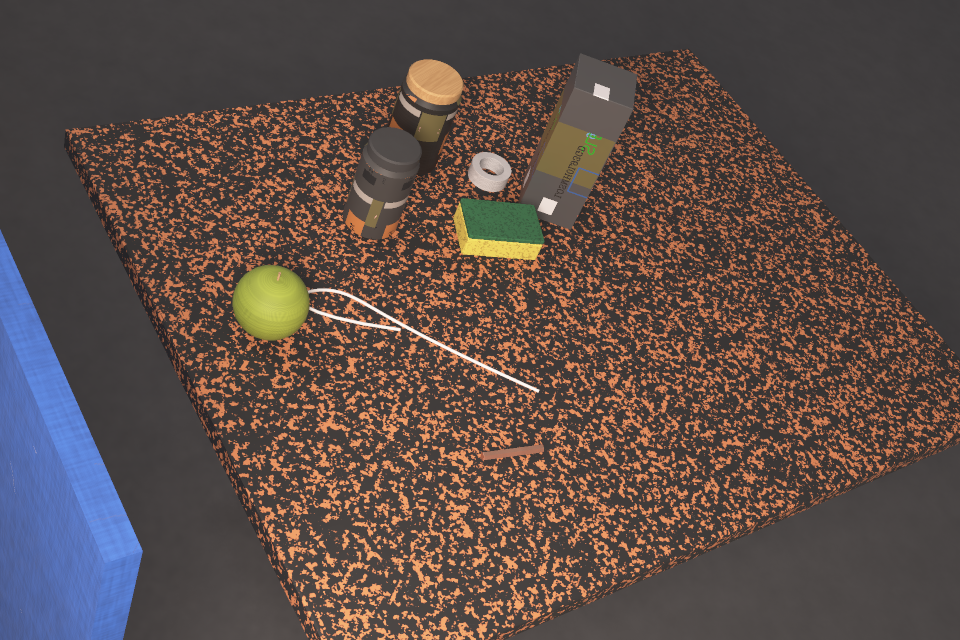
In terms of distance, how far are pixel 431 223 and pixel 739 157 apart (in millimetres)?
522

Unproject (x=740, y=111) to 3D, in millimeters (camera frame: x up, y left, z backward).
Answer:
(307, -383, -1839)

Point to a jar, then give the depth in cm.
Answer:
[428, 107], 144.0 cm

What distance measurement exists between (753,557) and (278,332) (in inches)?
45.28

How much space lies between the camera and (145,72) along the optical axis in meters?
2.418

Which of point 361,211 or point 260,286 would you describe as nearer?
point 260,286

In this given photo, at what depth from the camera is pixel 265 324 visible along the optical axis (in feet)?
4.087

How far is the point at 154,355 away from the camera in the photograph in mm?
1997

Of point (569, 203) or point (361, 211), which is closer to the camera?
point (361, 211)

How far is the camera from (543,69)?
1.753 metres

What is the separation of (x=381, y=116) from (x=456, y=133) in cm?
9.9

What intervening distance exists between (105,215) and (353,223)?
269 mm

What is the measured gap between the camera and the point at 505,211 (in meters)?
1.482

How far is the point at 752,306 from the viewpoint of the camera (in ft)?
5.131

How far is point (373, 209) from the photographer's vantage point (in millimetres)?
1390

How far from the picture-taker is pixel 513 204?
1495 millimetres

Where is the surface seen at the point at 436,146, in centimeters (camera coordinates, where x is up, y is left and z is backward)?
(20.7, 5.2, -149.3)

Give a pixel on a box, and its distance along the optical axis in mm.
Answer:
[578,140], 1450 mm

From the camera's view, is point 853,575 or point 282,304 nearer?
point 282,304
